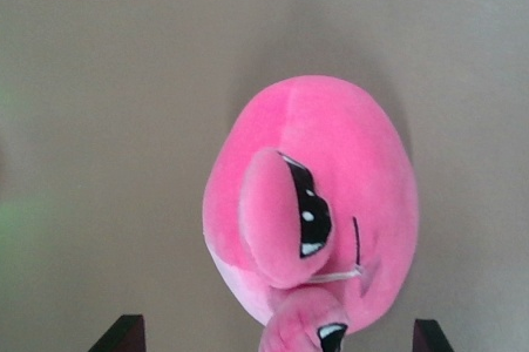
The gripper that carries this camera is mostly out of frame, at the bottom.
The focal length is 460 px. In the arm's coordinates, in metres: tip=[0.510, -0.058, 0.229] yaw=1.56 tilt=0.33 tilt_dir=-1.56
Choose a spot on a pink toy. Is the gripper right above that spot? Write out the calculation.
Pink toy: pixel (311, 211)
Going straight down, the gripper lands at: (321, 298)
Gap right in the image ≈ 0.001 m
Gap up in the image ≈ 0.043 m
Image right, in the arm's axes = (cos(yaw), sin(yaw)) = (cos(1.56), sin(1.56)) = (0.011, 1.000)
Image up, in the arm's axes = (-sin(yaw), cos(yaw)) = (-1.000, 0.011)
Move = gap right × image right + gap up × image up = 0.001 × (0.011, 1.000) + 0.043 × (-1.000, 0.011) = (-0.043, 0.001) m
Goal = tip + move = (0.510, -0.058) + (-0.043, 0.001) = (0.467, -0.057) m
Length of the move = √((-0.043)² + 0.001²) = 0.043 m
Lined up (within 0.02 m)? 0.043 ≥ 0.02, so no
